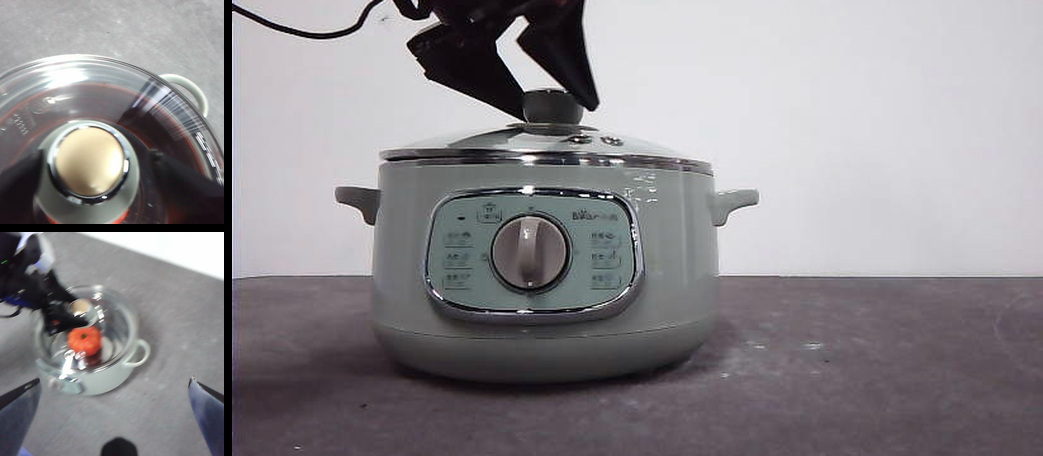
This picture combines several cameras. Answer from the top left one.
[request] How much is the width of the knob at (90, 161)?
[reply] 3.9 centimetres
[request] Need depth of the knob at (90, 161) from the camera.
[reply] 12.2 centimetres
